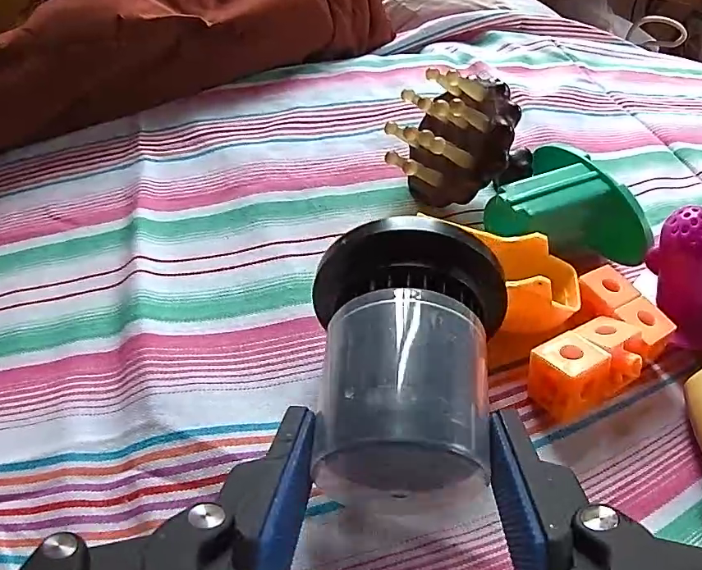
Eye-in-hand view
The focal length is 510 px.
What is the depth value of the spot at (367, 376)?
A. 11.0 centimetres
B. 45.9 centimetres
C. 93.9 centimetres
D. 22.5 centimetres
A
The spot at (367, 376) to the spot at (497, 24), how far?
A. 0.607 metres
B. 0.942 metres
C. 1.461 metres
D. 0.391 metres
D
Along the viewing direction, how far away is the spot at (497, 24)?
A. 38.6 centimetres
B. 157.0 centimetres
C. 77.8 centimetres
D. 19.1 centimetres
A
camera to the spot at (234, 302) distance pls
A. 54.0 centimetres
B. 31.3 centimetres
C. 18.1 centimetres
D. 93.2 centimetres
C
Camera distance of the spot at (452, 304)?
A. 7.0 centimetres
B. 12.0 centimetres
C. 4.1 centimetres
B
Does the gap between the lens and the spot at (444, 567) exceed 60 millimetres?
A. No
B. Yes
B
